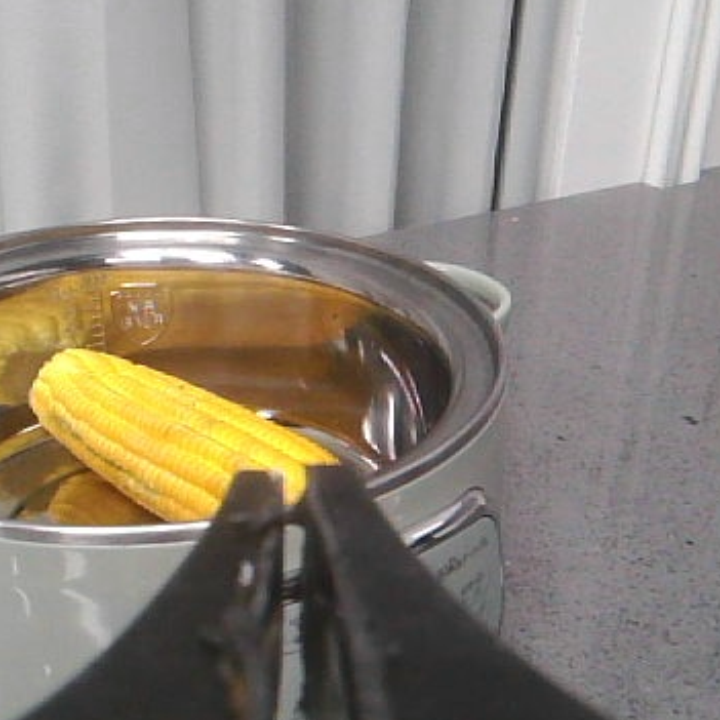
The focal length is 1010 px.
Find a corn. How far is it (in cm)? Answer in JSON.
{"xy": [163, 437], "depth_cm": 37.7}
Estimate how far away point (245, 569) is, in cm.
8.7
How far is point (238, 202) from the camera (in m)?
0.78
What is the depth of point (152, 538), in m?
0.25
